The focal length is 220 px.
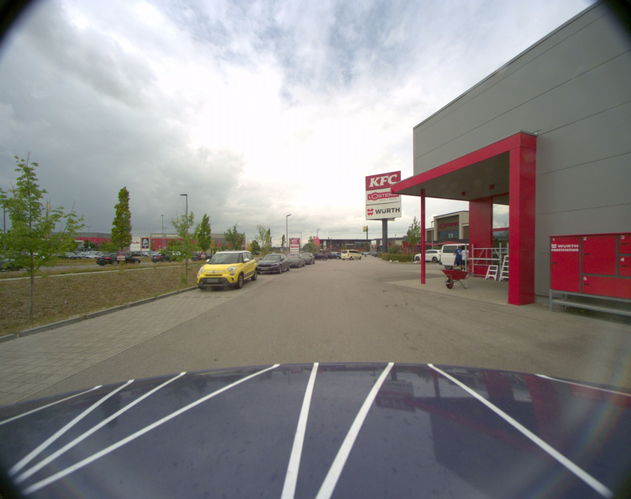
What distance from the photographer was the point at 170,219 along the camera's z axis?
49.5 feet

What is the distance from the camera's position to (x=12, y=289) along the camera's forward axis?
974 cm

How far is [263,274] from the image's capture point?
16503 mm

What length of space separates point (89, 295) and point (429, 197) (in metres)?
18.0

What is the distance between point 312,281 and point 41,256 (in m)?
10.7

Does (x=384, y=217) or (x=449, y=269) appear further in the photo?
(x=384, y=217)

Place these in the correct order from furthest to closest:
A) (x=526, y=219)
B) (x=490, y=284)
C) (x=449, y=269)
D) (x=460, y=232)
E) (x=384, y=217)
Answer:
(x=384, y=217) → (x=460, y=232) → (x=449, y=269) → (x=490, y=284) → (x=526, y=219)

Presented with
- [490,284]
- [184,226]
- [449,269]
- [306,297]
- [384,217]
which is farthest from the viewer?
[384,217]

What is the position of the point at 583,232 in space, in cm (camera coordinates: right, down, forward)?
(587, -42, 488)

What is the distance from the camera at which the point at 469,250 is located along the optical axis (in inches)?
459

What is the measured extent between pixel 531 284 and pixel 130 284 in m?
19.8

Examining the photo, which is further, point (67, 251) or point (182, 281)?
point (182, 281)

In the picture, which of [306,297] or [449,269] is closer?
[306,297]

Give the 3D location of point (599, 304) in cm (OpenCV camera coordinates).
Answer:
(538, 100, 421)

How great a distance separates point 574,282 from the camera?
4.55 metres

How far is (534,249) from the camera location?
5.65m

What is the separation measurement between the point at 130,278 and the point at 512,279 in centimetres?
1999

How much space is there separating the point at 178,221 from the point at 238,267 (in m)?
8.56

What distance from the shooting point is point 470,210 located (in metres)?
11.6

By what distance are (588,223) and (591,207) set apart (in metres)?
0.33

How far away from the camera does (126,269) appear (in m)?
19.0

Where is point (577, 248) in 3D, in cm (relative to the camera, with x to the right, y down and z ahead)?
(533, -6, 453)

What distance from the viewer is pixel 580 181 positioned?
4901mm
